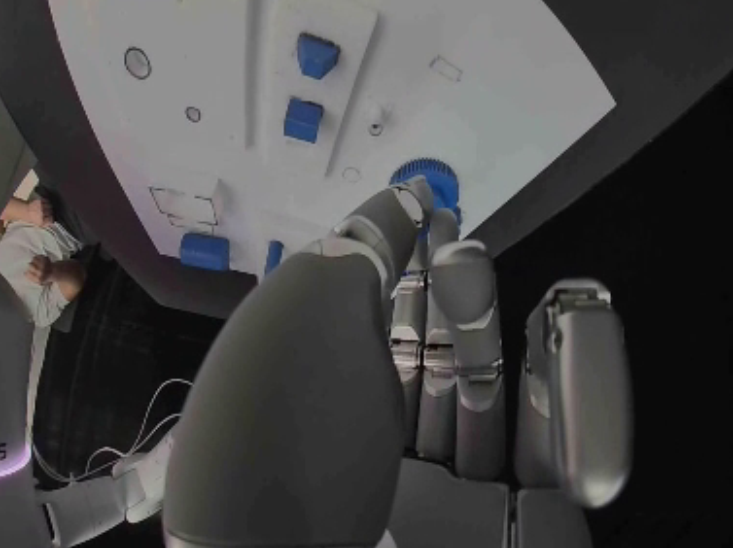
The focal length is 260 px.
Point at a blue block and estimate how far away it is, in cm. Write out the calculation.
Location: (304, 117)
Edges: (298, 139), (307, 101)
Apparent span = √((307 - 298)² + (139 - 101)²) = 39 px
Physical span ≈ 2.1 cm
Distance = focal length × physical span / apparent span = 260 × 2.1 / 39 = 14.0 cm
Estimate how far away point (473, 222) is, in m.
0.24
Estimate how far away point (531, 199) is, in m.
0.22
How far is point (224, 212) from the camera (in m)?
0.26
